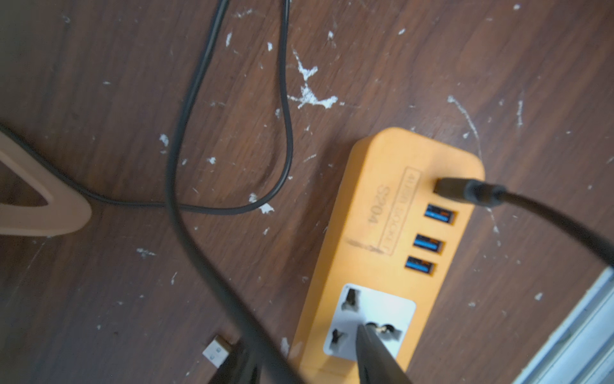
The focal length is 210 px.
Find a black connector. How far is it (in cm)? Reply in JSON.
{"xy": [465, 191], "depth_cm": 7.4}
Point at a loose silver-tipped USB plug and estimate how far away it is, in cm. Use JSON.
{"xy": [217, 350], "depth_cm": 12.6}
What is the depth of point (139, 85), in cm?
11.5
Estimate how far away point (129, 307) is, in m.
0.13
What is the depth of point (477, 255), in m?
0.13
